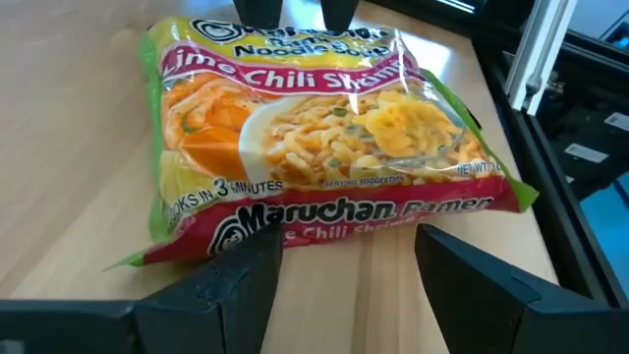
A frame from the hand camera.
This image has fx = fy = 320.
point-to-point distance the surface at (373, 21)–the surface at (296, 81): 0.179 meters.
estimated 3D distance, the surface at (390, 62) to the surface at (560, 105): 0.292 meters.
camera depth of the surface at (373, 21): 0.268 meters.
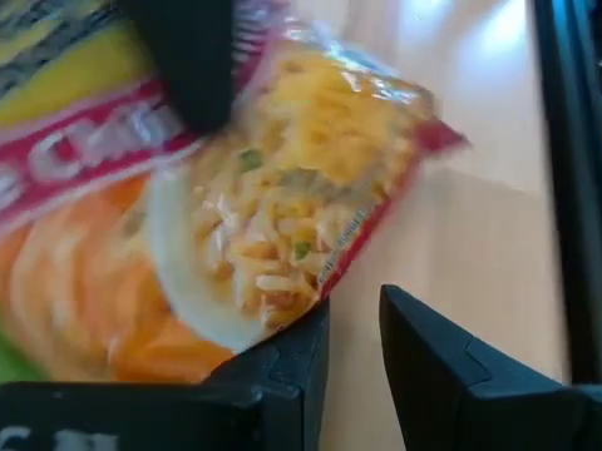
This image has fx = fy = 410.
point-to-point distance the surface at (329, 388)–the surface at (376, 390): 0.013 meters.
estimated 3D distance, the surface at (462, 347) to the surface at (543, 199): 0.100 meters.
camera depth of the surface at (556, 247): 0.135 meters.
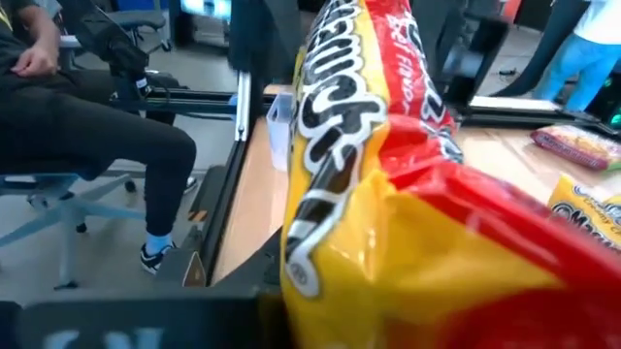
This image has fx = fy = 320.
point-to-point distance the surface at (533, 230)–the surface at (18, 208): 1.762 meters.
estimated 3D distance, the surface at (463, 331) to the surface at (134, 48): 0.695 meters.
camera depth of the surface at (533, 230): 0.043 meters.
